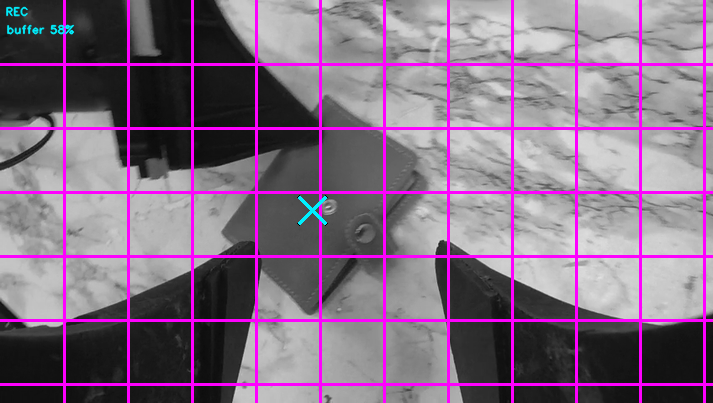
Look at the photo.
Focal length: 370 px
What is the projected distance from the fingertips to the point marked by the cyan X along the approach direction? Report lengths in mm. About 48 millimeters.
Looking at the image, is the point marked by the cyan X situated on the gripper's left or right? Left.
